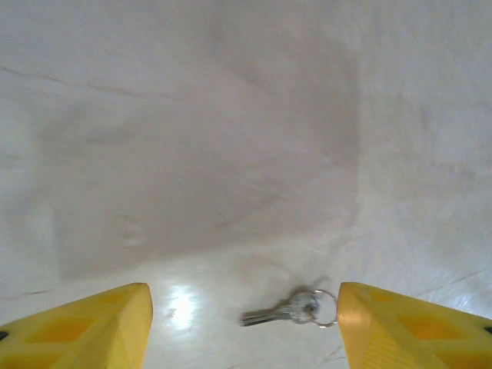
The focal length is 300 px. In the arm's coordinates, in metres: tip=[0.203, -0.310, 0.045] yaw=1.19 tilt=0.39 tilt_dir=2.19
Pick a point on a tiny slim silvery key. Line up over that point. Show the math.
Tiny slim silvery key: at (286, 312)
Spot straight below the gripper: (227, 263)
Error right in the image: about 0.025 m
Error up in the image: about -0.025 m
Image right, in the arm's axes = (cos(yaw), sin(yaw)) = (cos(1.19), sin(1.19)) = (0.372, 0.928)
Image up, in the arm's axes = (-sin(yaw), cos(yaw)) = (-0.928, 0.372)
Move = error right * image right + error up * image up = 0.025 * (0.372, 0.928) + (-0.025) * (-0.928, 0.372) = (0.033, 0.014) m
Goal = tip + move = (0.203, -0.310) + (0.033, 0.014) = (0.236, -0.296) m
Length of the move = sqrt(0.033^2 + 0.014^2) = 0.036 m
Lined up to begin with (within 0.02 m)? 0.036 >= 0.02, so no
